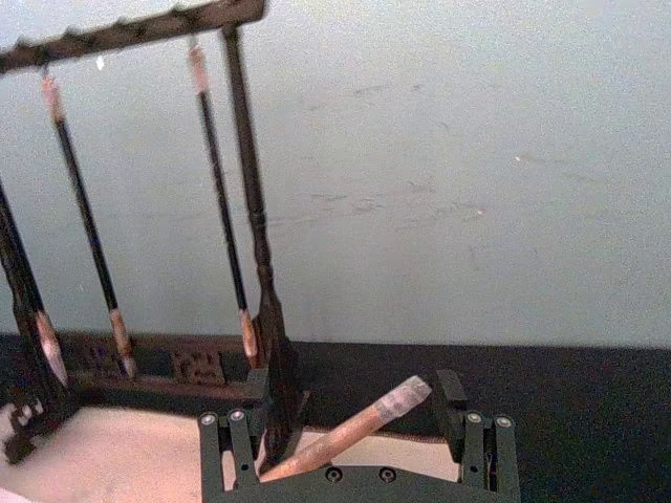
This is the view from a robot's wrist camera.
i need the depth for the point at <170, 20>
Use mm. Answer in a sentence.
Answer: Measured from the camera, the point at <170, 20> is 261 mm away.
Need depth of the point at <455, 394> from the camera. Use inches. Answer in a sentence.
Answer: In this image, the depth of the point at <455, 394> is roughly 5.7 in.
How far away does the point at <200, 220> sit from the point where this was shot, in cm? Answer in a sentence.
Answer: From where the picture was taken, the point at <200, 220> is about 51.1 cm away.
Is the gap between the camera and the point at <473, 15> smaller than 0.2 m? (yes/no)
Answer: no
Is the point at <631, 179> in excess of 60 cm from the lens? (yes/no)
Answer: no
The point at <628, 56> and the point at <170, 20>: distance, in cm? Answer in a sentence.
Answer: The point at <628, 56> and the point at <170, 20> are 37.0 cm apart.
